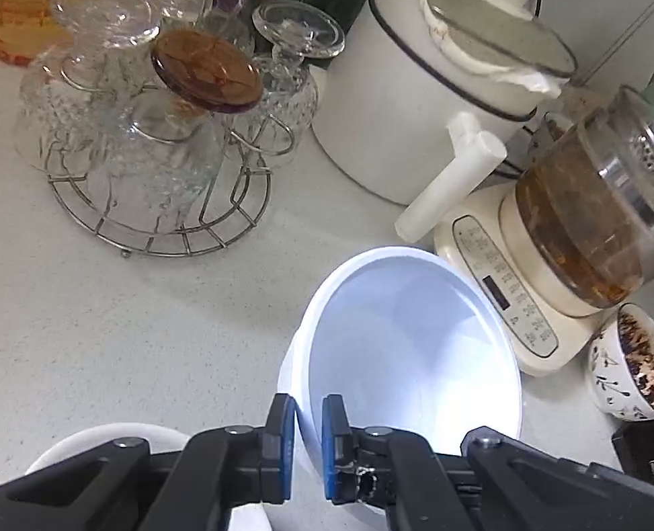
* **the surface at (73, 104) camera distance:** 239 mm
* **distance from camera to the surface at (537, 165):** 423 mm
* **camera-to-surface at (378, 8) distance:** 355 mm
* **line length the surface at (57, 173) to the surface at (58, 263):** 69 mm
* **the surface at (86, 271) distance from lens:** 284 mm
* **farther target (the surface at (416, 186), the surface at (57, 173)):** The surface at (416, 186)
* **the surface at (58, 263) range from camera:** 277 mm
